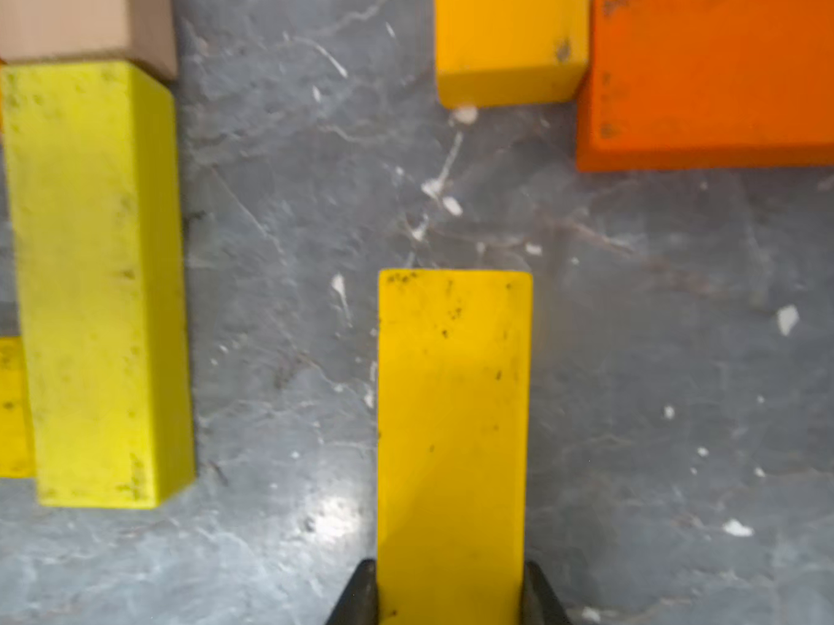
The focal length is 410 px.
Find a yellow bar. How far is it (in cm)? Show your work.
Location: (512, 26)
Opposite edges: (436, 42), (588, 42)
Size in pixels = 588 − 436 = 152 px
Real size ≈ 2.9 cm
Distance = focal length × real size / size in pixels = 410 × 2.9 / 152 = 7.8 cm
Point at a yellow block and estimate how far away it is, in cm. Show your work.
Location: (455, 318)
Opposite edges: (378, 491), (524, 492)
Size in pixels = √((524 − 378)² + (492 − 491)²) = 146 px
Real size ≈ 2.9 cm
Distance = focal length × real size / size in pixels = 410 × 2.9 / 146 = 8.1 cm
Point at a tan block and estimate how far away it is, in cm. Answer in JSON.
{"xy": [62, 18], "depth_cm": 8.3}
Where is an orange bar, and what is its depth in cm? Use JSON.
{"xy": [811, 70], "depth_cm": 7.9}
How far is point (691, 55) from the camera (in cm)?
8.0
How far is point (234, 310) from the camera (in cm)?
10.1
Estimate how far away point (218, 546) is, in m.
0.106
